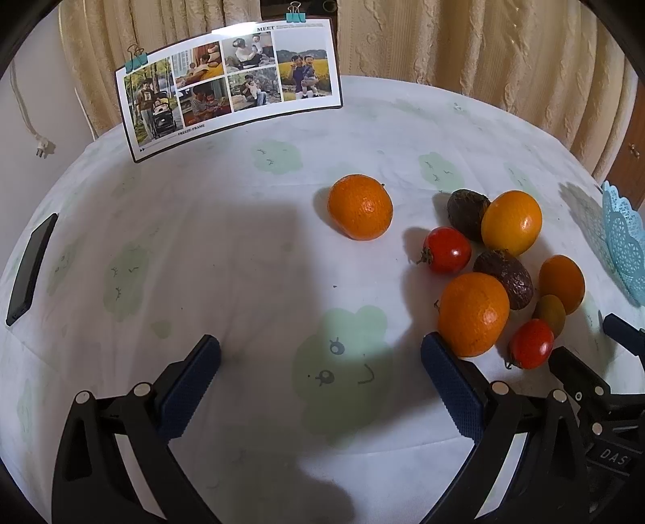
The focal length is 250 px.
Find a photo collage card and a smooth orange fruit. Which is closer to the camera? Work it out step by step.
Photo collage card: at (236, 75), depth ≈ 22.6 cm
Smooth orange fruit: at (359, 204), depth ≈ 12.7 cm
Compare the depths: 12.7 < 22.6
Closer to the camera: smooth orange fruit
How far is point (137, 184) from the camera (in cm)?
20.6
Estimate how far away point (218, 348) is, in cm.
10.6
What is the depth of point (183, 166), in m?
0.215
